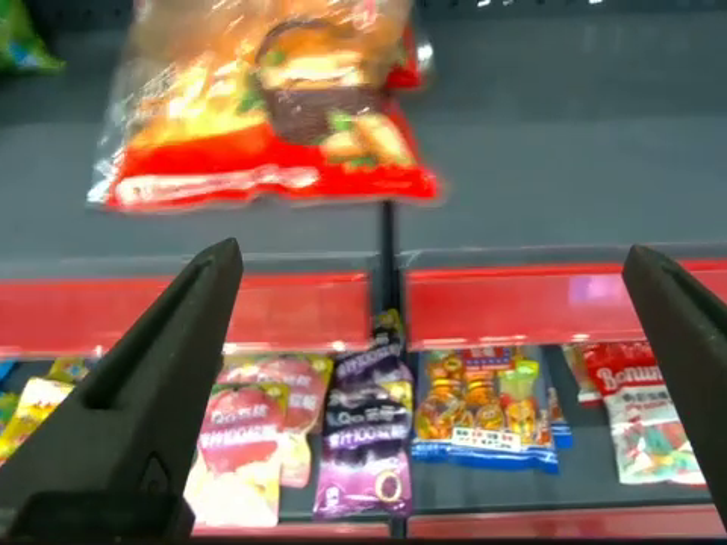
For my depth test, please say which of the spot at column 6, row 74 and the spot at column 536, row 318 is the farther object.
That would be the spot at column 6, row 74.
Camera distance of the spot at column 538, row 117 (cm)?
That's 27.0 cm.
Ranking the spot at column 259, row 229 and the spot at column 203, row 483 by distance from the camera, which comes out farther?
Farther: the spot at column 203, row 483
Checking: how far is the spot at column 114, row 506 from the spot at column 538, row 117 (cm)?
Looks like 26.8 cm.
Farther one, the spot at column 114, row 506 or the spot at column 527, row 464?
the spot at column 527, row 464
